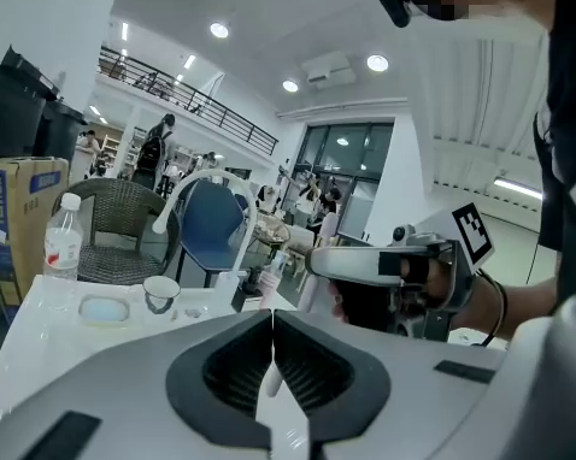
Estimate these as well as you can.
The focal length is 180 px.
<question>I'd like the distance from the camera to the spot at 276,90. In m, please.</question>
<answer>5.203 meters</answer>
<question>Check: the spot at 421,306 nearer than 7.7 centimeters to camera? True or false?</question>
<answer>false</answer>
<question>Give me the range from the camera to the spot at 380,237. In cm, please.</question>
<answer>407.6 centimeters</answer>
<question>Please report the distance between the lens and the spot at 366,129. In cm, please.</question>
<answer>490.3 centimeters</answer>
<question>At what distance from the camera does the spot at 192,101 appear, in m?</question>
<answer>4.230 meters</answer>
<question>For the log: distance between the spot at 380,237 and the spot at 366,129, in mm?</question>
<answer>3330 millimeters</answer>
